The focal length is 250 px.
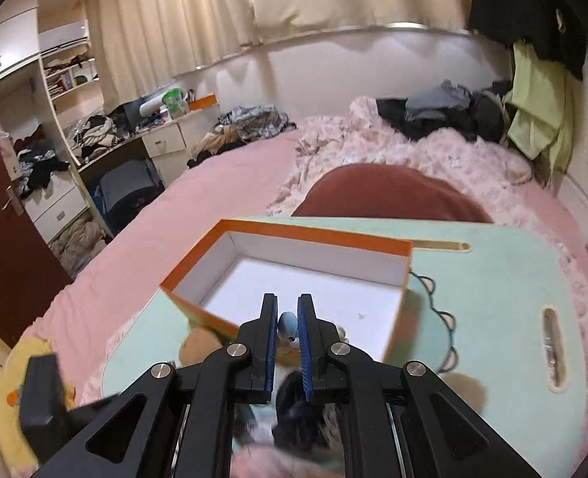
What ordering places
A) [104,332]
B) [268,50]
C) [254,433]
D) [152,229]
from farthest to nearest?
[268,50], [152,229], [104,332], [254,433]

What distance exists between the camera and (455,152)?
2.149 ft

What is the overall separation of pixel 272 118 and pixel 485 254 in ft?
4.46

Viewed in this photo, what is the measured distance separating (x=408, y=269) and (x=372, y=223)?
0.484 feet

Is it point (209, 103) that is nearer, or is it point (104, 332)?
point (104, 332)

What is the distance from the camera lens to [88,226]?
143.5 cm

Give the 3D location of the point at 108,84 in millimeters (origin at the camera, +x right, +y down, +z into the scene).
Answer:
(-1529, -1304, 1305)

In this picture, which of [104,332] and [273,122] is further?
[273,122]

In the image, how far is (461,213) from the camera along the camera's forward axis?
306mm

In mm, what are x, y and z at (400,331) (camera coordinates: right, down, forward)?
(104, 89, 212)

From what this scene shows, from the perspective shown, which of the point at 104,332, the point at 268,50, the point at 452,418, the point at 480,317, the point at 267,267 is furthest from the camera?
the point at 268,50

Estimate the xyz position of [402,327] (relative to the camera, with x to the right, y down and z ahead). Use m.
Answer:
(0.107, 0.087, 0.214)

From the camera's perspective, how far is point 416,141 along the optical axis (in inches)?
33.67

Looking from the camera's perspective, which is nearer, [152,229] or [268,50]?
[152,229]

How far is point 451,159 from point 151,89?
1.97 m

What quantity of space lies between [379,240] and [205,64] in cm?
161.0

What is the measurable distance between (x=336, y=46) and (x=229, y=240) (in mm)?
1273

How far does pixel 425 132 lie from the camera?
2.682 ft

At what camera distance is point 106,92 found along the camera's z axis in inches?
53.31

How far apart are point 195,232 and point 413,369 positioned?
2.523ft

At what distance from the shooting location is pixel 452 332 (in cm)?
19.1

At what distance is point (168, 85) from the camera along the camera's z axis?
141.3cm

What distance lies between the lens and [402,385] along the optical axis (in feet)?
0.20
